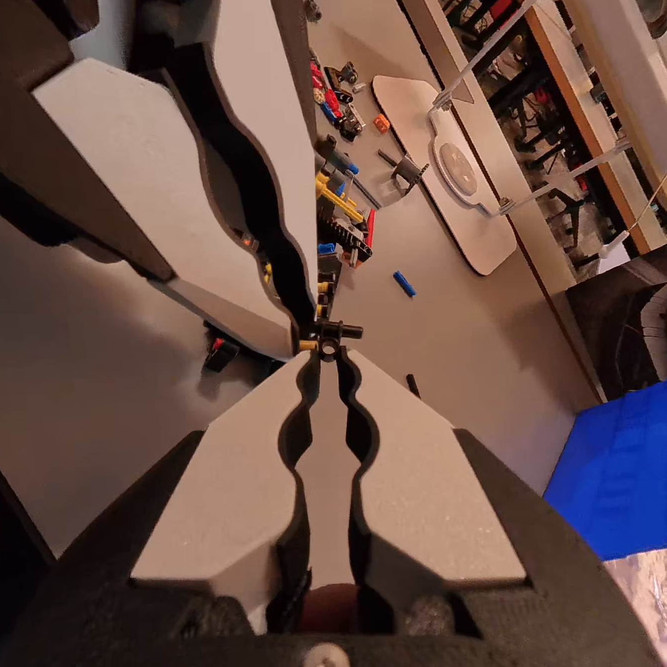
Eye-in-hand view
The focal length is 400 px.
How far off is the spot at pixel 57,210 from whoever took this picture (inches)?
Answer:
3.1 inches
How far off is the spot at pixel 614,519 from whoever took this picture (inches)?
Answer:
10.4 inches
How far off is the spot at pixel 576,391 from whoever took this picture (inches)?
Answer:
19.8 inches
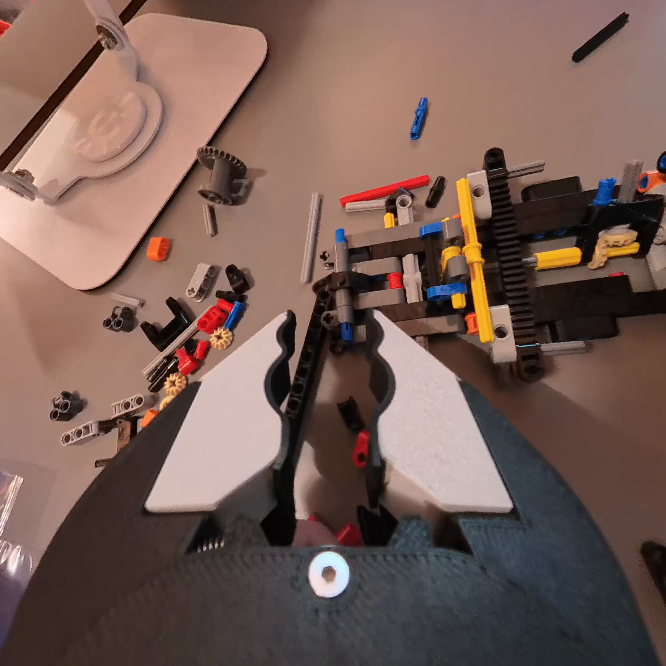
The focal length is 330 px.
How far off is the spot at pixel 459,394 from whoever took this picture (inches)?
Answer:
3.5 inches
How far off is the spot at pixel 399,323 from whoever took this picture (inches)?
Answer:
5.9 inches
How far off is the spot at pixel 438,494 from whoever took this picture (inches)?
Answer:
2.5 inches
